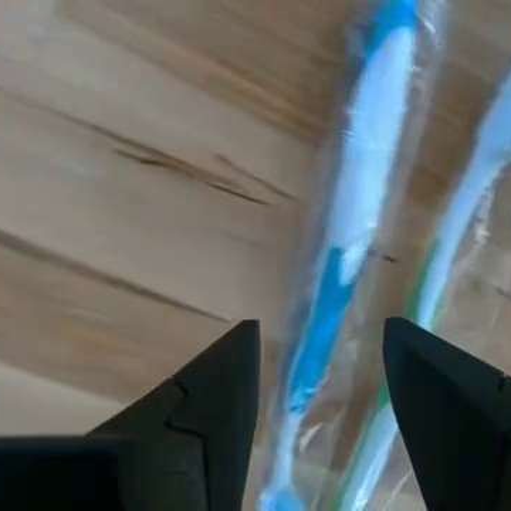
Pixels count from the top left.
> Which half of the photo could you skip when looking for the blue-and-white toothbrush at [351, 213], right or left?
a: right
b: left
b
> Suppose a pointer is wrongly resting on the green-and-white toothbrush at [503, 156] instead of the blue-and-white toothbrush at [351, 213]. To fix it, should it slide right or left in the picture?
a: right
b: left
b
